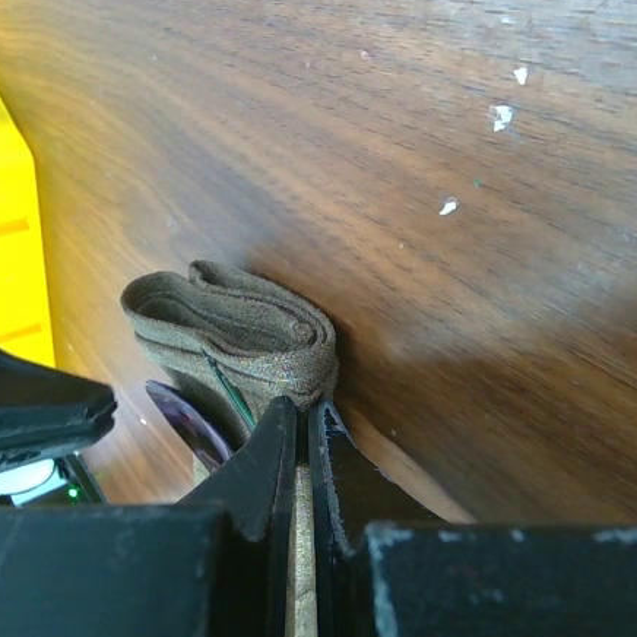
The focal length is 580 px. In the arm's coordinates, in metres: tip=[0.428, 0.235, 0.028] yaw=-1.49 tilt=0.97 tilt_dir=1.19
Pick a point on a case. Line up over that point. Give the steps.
Case: pixel (249, 329)
Spot straight below the gripper: (344, 391)
Error right in the image: about -0.024 m
Error up in the image: about 0.014 m
Image right, in the arm's axes = (cos(yaw), sin(yaw)) = (cos(-1.49), sin(-1.49)) = (0.081, -0.997)
Image up, in the arm's axes = (-sin(yaw), cos(yaw)) = (0.997, 0.081)
Move = error right * image right + error up * image up = -0.024 * (0.081, -0.997) + 0.014 * (0.997, 0.081) = (0.012, 0.025) m
New position = tip + move = (0.428, 0.235) + (0.012, 0.025) = (0.440, 0.260) m
Distance to move = sqrt(0.012^2 + 0.025^2) = 0.028 m
Lined up before the move (within 0.02 m)? 0.028 >= 0.02, so no
